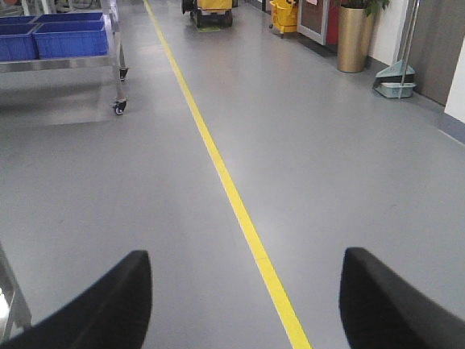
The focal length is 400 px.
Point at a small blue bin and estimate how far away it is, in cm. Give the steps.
Position in the image: (74, 38)
Endpoints: (36, 41), (106, 37)
Apparent size = √((106 − 36)² + (41 − 37)²) = 70 px
True size ≈ 42.3 cm
Depth = focal length × true size / apparent size = 400 × 42.3 / 70 = 241.7 cm
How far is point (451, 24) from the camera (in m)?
2.658
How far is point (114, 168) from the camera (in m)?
2.135
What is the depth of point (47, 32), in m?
2.475
